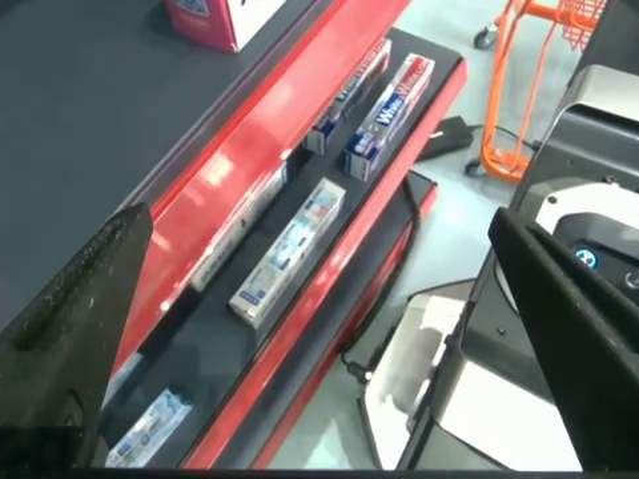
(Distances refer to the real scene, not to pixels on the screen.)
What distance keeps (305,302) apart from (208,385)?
17.8 cm

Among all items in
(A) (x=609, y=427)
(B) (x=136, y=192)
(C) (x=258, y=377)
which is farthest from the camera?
(C) (x=258, y=377)

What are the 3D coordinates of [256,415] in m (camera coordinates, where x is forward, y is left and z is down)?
(0.880, 0.130, 0.362)

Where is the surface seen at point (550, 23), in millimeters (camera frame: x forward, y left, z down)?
(1501, -763, -717)

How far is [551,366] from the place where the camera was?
0.103 m

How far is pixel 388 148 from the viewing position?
0.727 m

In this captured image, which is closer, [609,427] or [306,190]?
[609,427]

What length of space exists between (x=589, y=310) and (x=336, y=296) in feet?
3.011

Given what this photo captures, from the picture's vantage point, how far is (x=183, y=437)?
541 mm

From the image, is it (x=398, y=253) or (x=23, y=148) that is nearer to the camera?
(x=23, y=148)

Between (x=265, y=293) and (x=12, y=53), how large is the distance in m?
0.398

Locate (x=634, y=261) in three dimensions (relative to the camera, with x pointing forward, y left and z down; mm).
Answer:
(364, -251, 18)

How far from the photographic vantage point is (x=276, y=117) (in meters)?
0.237

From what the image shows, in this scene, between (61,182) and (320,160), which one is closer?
(61,182)

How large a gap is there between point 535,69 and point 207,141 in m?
1.499

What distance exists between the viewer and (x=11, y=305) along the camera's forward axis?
0.166 meters

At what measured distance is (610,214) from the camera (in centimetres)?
37.1

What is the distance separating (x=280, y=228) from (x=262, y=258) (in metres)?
0.081

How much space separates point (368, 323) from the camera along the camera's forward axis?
43.78 inches

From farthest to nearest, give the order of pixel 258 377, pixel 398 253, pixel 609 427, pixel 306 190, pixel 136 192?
pixel 398 253 → pixel 306 190 → pixel 258 377 → pixel 136 192 → pixel 609 427

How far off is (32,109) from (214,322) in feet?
1.427

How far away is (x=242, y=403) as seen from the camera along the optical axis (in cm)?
58.1

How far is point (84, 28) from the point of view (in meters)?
0.239
